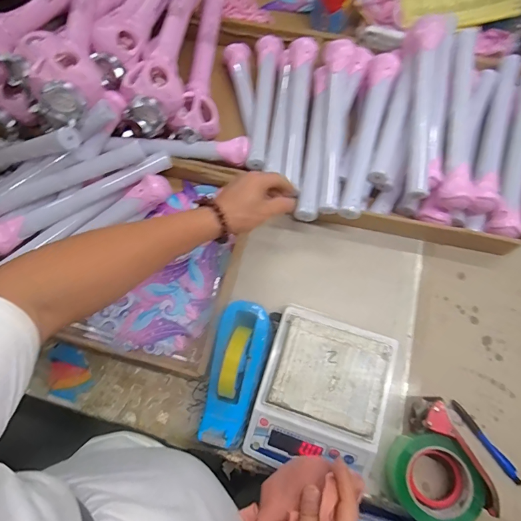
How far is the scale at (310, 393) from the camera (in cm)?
53.4
